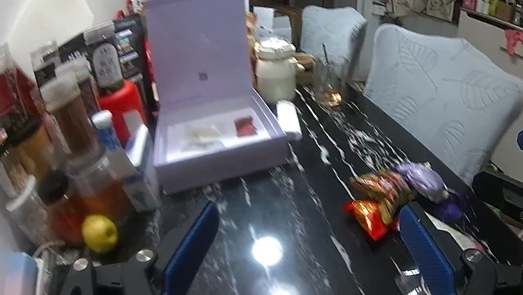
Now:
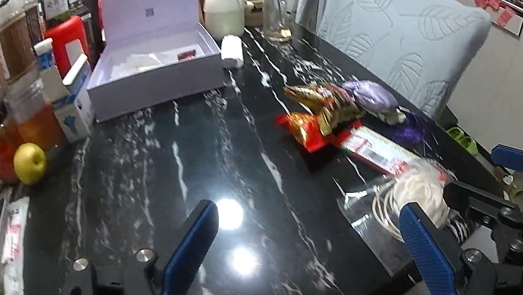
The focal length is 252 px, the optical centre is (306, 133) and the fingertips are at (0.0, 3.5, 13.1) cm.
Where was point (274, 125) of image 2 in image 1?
[340, 209]
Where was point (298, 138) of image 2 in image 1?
[364, 225]
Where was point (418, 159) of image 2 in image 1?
[459, 235]
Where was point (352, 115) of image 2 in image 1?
[406, 196]
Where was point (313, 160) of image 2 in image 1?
[375, 243]
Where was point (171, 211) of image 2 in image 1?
[257, 288]
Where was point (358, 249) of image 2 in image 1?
out of view
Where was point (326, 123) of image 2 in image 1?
[388, 214]
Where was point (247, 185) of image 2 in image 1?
[322, 266]
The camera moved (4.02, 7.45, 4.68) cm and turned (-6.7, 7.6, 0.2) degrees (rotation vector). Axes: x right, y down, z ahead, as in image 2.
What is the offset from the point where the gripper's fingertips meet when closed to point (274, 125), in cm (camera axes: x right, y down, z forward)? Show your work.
Match in image 1: (340, 209)
Lens distortion: small
Corrected for the turn = (340, 209) rotated by (6.7, -7.6, -0.2) degrees = (306, 177)
Shift in y = 177 - 125 = 52 px
Pixels from centre = 177 - 133 = 44 px
Depth = (focal length * move down - pixels from centre * move ahead) / shift = (252 * 7.45 - 44 * 4.68) / 52 = (1877.4 - 205.92) / 52 = 1671.48 / 52 = 32.1 cm
Right of the camera = (x - centre x) * depth / focal length = (274 - 306) * 32.1 / 252 = -4.1 cm
Down from the camera = (y - centre y) * depth / focal length = (125 - 133) * 32.1 / 252 = -1.0 cm
Offset = (right, down, depth) - fingertips = (-4.1, -1.0, 32.1) - (0.0, 3.5, 13.1) = (-4.1, -4.5, 19.0) cm
Between the fingers? no
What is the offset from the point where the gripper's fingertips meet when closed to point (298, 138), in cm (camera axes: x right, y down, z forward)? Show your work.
Match in image 1: (364, 225)
Lens distortion: too large to triangulate
Estimated depth: about 26.8 cm
Right of the camera = (x - centre x) * depth / focal length = (298 - 306) * 26.8 / 252 = -0.9 cm
Down from the camera = (y - centre y) * depth / focal length = (138 - 133) * 26.8 / 252 = 0.5 cm
Offset = (right, down, depth) - fingertips = (-0.9, 0.5, 26.8) - (0.0, 3.5, 13.1) = (-0.9, -3.0, 13.7) cm
Between the fingers? no
